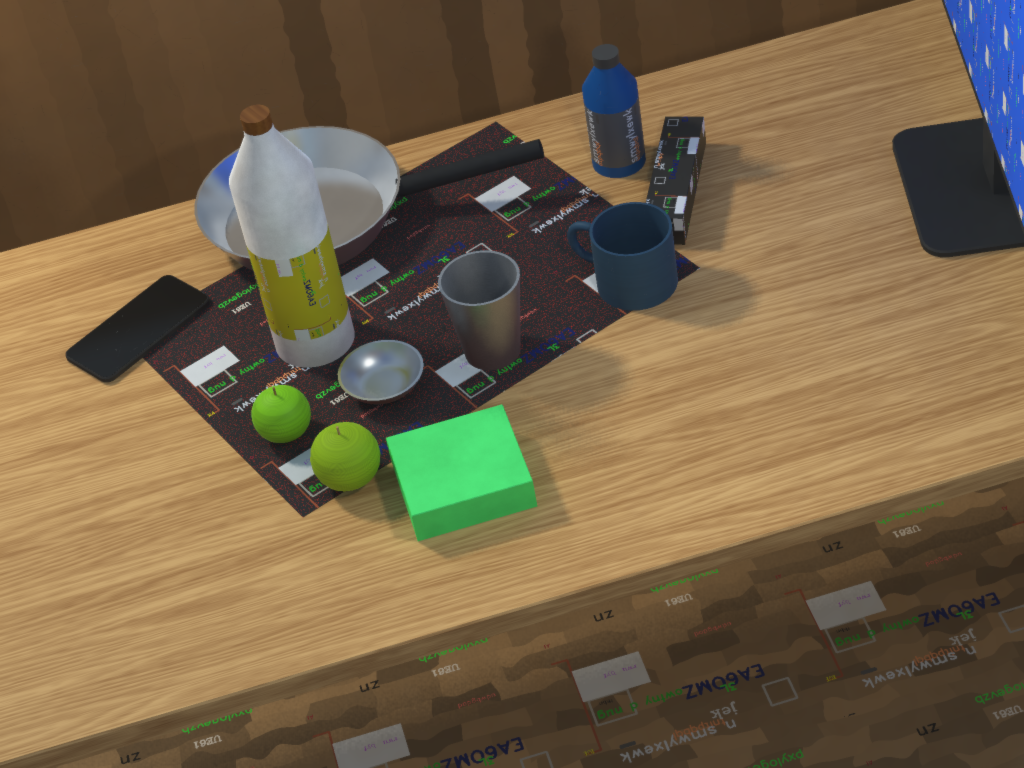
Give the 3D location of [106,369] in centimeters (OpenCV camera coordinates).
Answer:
(-44.3, -1.6, 244.6)

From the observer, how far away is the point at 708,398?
2303mm

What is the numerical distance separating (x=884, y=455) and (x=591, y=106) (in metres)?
0.563

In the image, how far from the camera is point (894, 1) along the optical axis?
3037 millimetres

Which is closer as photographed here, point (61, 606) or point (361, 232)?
point (61, 606)

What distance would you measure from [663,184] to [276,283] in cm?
46.0

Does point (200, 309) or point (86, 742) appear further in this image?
point (200, 309)

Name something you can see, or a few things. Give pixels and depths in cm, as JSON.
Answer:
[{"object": "bottle", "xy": [613, 116], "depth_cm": 251.5}, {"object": "mug", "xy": [630, 255], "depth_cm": 235.8}]

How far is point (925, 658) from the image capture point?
9.479 ft

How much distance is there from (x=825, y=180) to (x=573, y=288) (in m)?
0.321

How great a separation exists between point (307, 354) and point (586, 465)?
0.348 m

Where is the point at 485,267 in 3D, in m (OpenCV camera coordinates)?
(-0.028, -0.123, 2.363)

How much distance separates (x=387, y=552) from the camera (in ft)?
7.250

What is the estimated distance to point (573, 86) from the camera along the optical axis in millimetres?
2987

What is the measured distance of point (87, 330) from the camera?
2.510 metres

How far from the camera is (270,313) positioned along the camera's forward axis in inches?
93.74

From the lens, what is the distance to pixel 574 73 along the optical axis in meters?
2.974

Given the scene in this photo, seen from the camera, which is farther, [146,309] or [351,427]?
[146,309]
